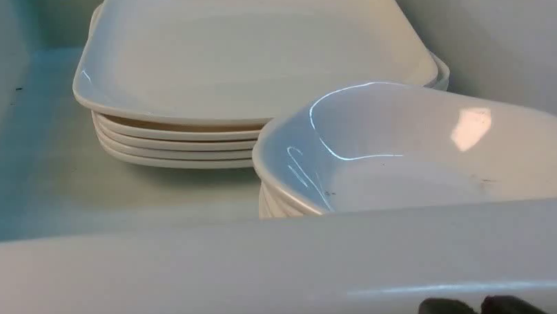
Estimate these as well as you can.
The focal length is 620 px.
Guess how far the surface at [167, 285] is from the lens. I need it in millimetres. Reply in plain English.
From the lens, the surface at [167, 285] is about 124 millimetres away.

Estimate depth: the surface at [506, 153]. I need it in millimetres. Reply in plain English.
The distance from the camera to the surface at [506, 153] is 281 millimetres.

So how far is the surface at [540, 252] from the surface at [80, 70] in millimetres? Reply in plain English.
Measured in 3D, the distance from the surface at [540, 252] to the surface at [80, 70] is 328 millimetres.

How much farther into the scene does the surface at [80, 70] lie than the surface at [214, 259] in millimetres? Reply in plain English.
The depth of the surface at [80, 70] exceeds that of the surface at [214, 259] by 268 millimetres.

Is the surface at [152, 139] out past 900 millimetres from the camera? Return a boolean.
false

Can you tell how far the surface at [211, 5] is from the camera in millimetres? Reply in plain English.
From the viewpoint of this photo, the surface at [211, 5] is 510 millimetres away.

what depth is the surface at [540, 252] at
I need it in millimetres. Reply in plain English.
The distance from the camera to the surface at [540, 252] comes out to 134 millimetres.

